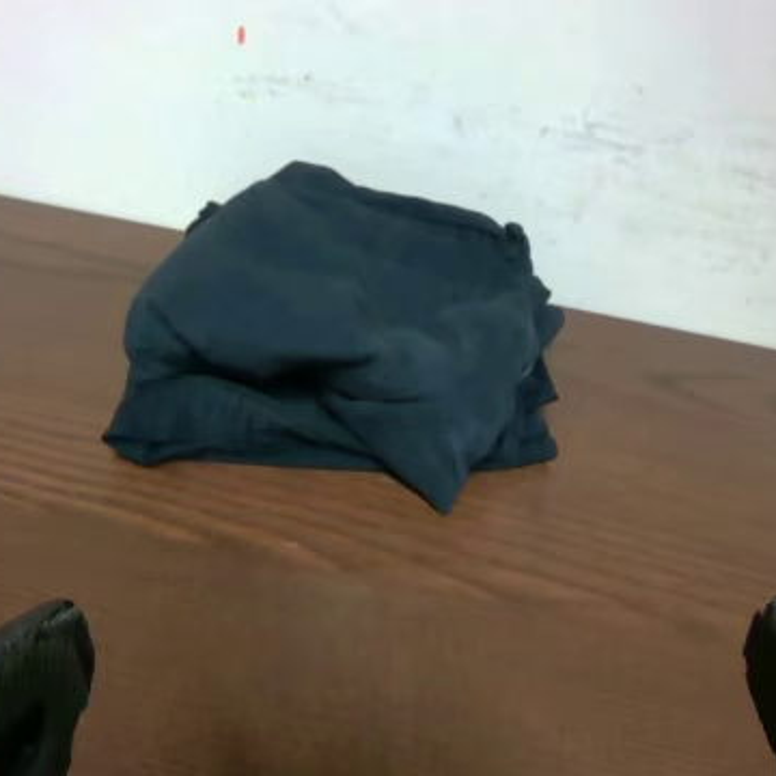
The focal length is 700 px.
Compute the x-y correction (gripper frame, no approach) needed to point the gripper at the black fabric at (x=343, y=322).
3.9 centimetres to the left and 5.1 centimetres down.
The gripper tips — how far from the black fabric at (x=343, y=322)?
Around 26.3 centimetres.
